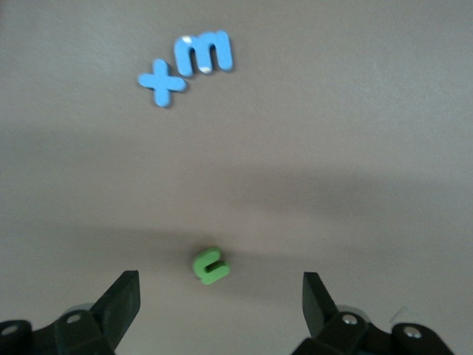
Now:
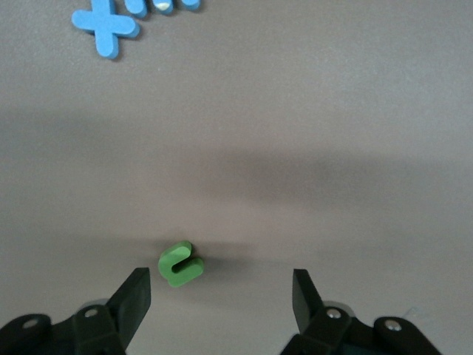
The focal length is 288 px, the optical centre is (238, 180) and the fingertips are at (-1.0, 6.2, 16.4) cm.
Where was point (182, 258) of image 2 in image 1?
[213, 260]
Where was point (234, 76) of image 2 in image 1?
[256, 118]
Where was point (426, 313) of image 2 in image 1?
[416, 312]
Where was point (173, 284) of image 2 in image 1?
[205, 282]
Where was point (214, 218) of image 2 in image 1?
[239, 228]
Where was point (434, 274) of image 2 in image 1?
[422, 277]
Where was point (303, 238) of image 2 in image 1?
[311, 244]
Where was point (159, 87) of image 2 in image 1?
[199, 127]
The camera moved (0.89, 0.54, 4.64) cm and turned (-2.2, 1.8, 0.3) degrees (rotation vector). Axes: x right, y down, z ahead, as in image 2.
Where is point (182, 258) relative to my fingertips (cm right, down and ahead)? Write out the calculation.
In image 1: (213, 260)
Lens distortion: small
Corrected for the turn = (213, 260) rotated by (2.2, -1.8, -0.3) degrees = (205, 249)
Disparity in x = 205 - 182 = 23 px
Pixels from centre = 205 - 238 = -33 px
Depth = (focal length × move right - pixels from centre × move ahead) / disparity = (288 × 0.89 - (-33) × 4.64) / 23 = (256.32 - (-153.12)) / 23 = 409.44 / 23 = 17.8 cm
Right of the camera = (x - centre x) × depth / focal length = (182 - 238) × 17.8 / 288 = -3.5 cm
Down from the camera = (y - centre y) × depth / focal length = (258 - 180) × 17.8 / 288 = 4.8 cm
From the fingertips = (right, down, depth) - fingertips = (-3.5, 4.8, 17.8) - (-1.0, 6.2, 16.4) = (-2.5, -1.4, 1.4) cm
Between the fingers? maybe
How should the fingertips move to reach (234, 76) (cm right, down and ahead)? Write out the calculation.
In image 1: (256, 118)
Lens distortion: small
Corrected for the turn = (256, 118) rotated by (2.2, -1.8, -0.3) degrees = (247, 106)
Disparity in y = 106 - 76 = 30 px
Pixels from centre = 106 - 180 = -74 px
Depth = (focal length × move down - pixels from centre × move ahead) / disparity = (288 × 0.54 - (-74) × 4.64) / 30 = (155.52 - (-343.36)) / 30 = 498.88 / 30 = 16.6 cm
Right of the camera = (x - centre x) × depth / focal length = (234 - 238) × 16.6 / 288 = -0.2 cm
Down from the camera = (y - centre y) × depth / focal length = (76 - 180) × 16.6 / 288 = -6.0 cm
From the fingertips = (right, down, depth) - fingertips = (-0.2, -6.0, 16.6) - (-1.0, 6.2, 16.4) = (0.8, -12.2, 0.2) cm
Between the fingers? no
